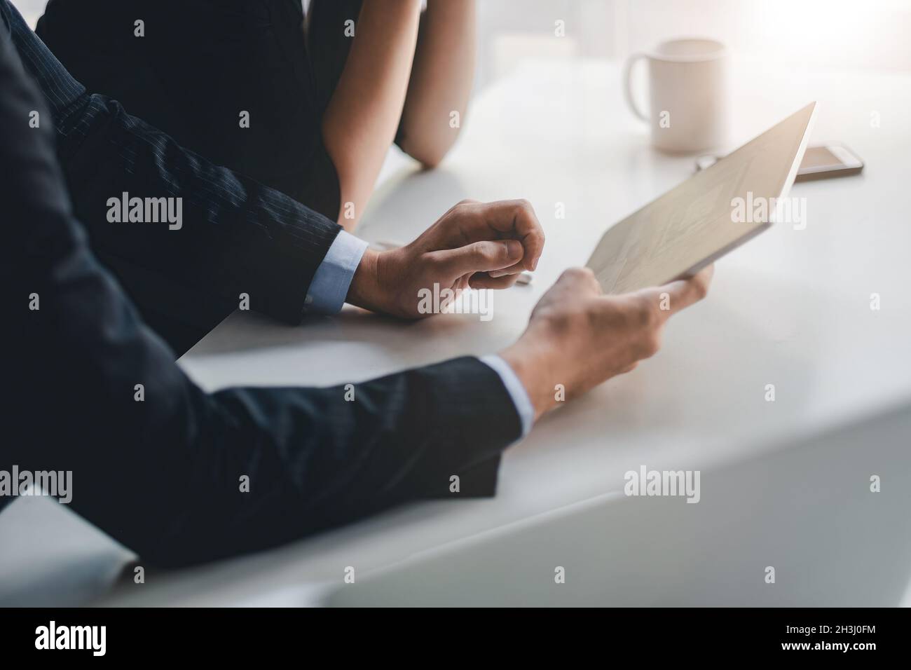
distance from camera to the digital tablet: 0.886 m
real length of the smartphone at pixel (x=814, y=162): 0.144 m
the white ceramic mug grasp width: 0.094 m
